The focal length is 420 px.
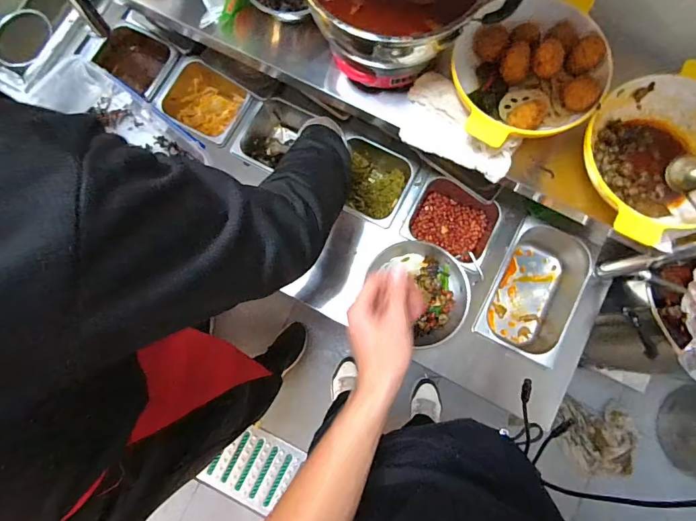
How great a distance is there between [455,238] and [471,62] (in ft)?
1.165

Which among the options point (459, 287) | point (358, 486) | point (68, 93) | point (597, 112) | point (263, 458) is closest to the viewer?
point (358, 486)

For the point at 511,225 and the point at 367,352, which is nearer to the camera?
the point at 367,352

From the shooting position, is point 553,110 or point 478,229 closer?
point 553,110

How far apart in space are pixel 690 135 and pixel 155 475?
860 millimetres

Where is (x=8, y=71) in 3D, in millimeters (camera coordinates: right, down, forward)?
(-754, -420, 943)

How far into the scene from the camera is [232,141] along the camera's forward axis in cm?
87.7

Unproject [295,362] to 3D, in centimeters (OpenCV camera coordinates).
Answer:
(-18.9, 36.7, 151.8)

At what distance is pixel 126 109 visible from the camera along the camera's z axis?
871 mm

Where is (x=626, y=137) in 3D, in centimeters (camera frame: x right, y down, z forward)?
(40.1, -17.8, 61.1)

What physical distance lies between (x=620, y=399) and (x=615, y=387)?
1.67 inches

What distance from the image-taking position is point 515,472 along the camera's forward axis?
528 mm

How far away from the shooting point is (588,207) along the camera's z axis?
0.626 m

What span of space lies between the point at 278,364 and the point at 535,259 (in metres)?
0.958

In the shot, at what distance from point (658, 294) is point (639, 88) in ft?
1.078

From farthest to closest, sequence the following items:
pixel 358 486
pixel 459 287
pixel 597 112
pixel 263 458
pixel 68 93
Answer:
1. pixel 263 458
2. pixel 68 93
3. pixel 459 287
4. pixel 597 112
5. pixel 358 486

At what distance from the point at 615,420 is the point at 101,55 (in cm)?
177.3

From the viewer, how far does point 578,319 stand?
0.786m

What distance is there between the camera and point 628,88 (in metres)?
0.610

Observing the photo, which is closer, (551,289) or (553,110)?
(553,110)

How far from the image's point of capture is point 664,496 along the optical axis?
1291 millimetres

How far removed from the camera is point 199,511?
1529 millimetres

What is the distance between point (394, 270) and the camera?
460mm
